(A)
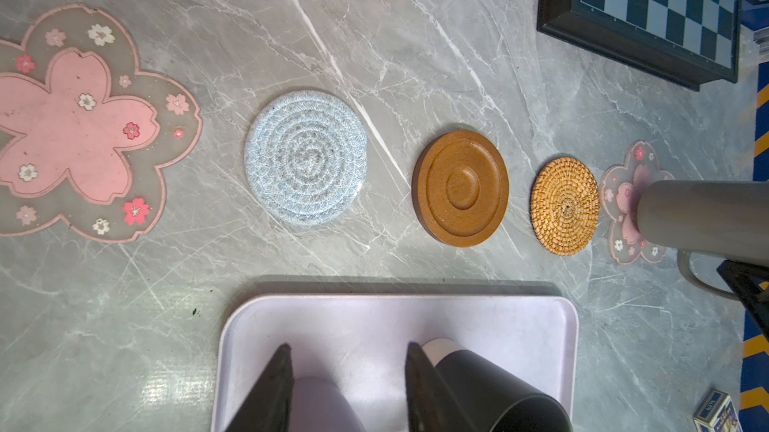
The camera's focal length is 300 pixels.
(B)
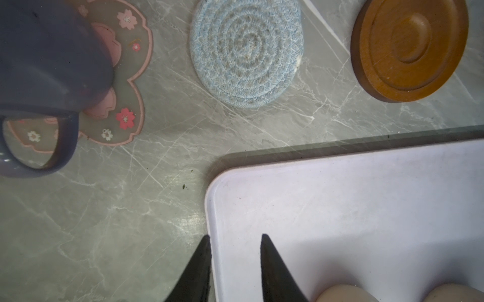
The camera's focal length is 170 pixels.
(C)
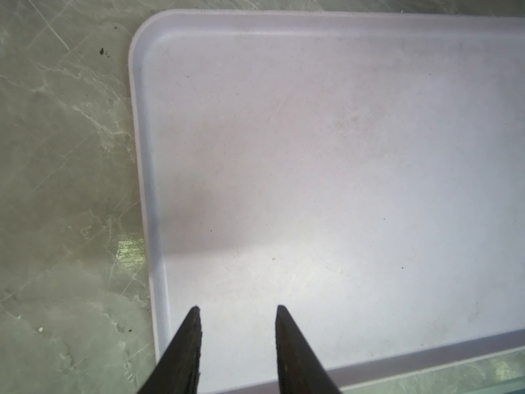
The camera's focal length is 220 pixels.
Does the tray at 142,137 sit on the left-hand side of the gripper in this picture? yep
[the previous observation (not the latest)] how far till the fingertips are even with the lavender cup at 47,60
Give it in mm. around 41 millimeters
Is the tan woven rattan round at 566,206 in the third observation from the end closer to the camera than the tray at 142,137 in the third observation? nope
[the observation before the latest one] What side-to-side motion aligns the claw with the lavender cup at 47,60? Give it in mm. left: 100 millimeters
